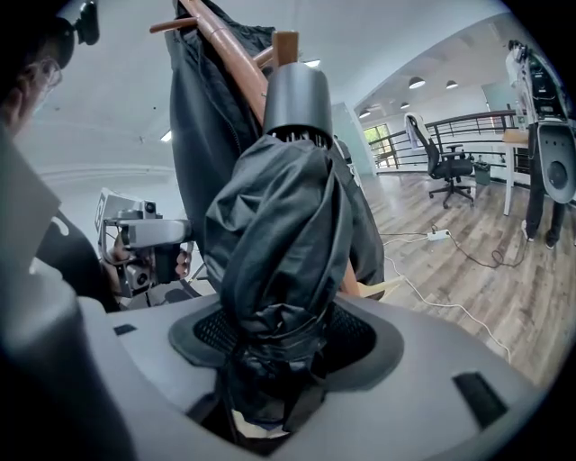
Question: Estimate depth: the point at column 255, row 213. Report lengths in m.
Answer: Roughly 0.072 m from the viewpoint.

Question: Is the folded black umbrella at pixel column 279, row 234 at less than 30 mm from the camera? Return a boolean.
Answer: false

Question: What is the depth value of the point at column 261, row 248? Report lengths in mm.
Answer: Somewhere near 68 mm.

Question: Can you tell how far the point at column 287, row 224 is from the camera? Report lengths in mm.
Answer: Maybe 68 mm.

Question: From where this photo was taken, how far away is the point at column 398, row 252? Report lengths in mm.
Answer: It's roughly 1119 mm from the lens.

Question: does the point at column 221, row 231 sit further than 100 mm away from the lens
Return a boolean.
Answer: false

